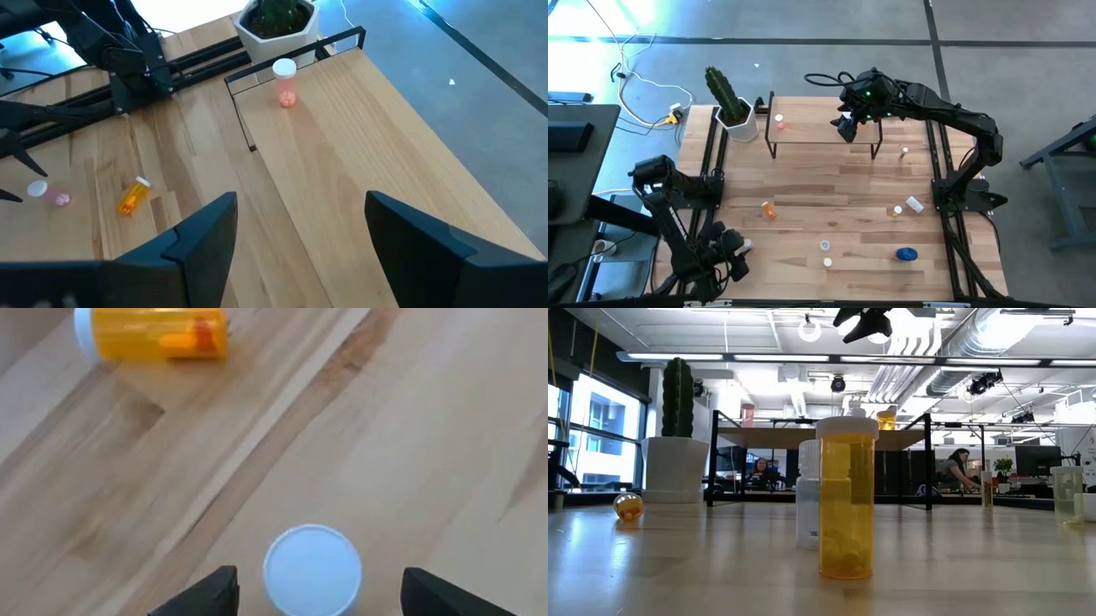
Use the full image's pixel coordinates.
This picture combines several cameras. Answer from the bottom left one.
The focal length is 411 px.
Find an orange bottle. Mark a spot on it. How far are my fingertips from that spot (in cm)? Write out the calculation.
Where the fingertips would meet: at (328, 587), depth: about 11.0 cm
Orange bottle: at (148, 331), depth: about 18.1 cm
Forward = object depth - fingertip depth = 18.1 - 11.0 = 7.1 cm
Right of the fingertips: about -7.3 cm
Down from the fingertips: about -10.1 cm
Total distance = sqrt(forward^2 + right^2 + down^2) = sqrt(7.1^2 + (-7.3)^2 + (-10.1)^2) = 14.3 cm
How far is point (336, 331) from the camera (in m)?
0.202
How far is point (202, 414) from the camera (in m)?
0.191
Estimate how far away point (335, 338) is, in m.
0.201
